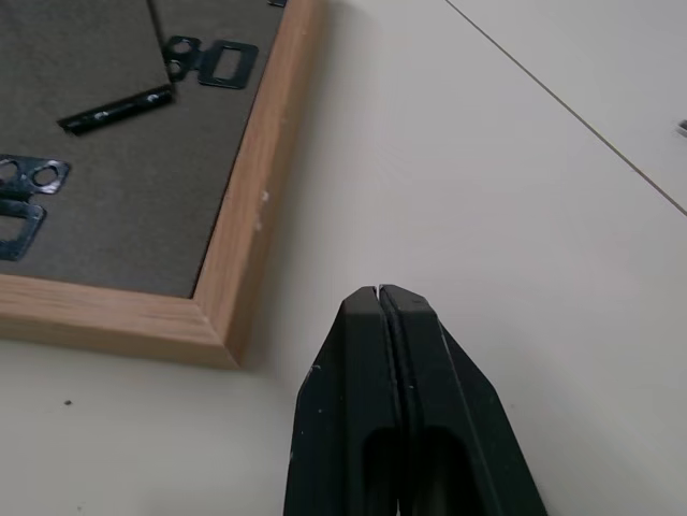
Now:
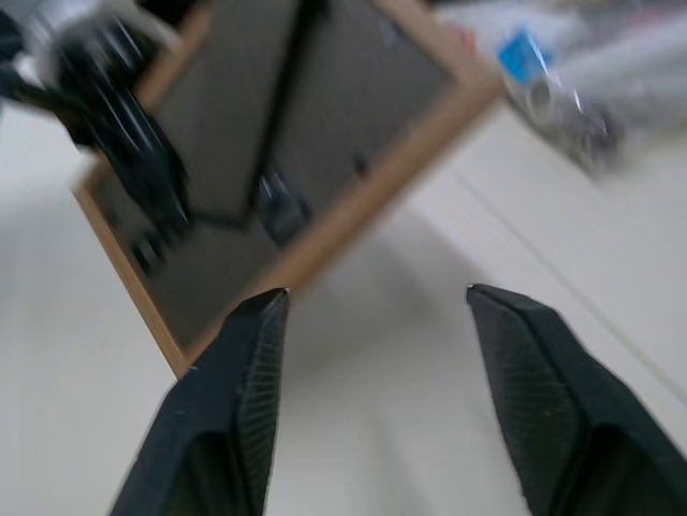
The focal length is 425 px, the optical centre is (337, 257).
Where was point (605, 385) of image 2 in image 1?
on the gripper
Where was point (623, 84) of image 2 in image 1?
out of view
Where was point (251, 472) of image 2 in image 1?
on the gripper
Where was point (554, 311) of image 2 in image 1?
on the gripper
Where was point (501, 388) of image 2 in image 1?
on the gripper
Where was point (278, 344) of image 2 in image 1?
on the gripper
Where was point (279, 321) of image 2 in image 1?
on the gripper
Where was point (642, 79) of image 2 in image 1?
out of view
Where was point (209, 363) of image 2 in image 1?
on the gripper
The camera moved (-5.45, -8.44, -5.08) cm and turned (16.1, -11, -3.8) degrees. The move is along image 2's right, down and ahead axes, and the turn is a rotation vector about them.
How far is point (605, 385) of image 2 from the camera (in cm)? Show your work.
Same point in image 1: it moves with the camera, so can't triangulate
Estimated depth ≈ 6.4 cm
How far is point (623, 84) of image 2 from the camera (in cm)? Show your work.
Same point in image 1: out of view, so can't triangulate
Estimated depth ≈ 31.3 cm
